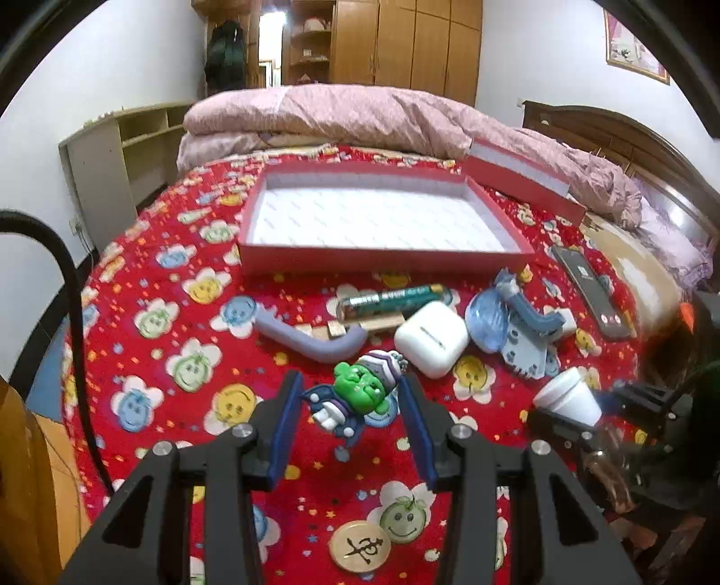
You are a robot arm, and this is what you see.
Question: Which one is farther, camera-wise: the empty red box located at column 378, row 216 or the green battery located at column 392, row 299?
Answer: the empty red box

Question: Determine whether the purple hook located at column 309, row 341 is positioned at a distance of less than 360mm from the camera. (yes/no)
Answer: yes

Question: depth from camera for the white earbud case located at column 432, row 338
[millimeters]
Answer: 171mm

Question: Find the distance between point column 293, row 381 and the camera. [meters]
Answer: 0.108m

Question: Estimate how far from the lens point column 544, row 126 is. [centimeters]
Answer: 140.4cm

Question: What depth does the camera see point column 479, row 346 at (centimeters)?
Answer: 17.7cm

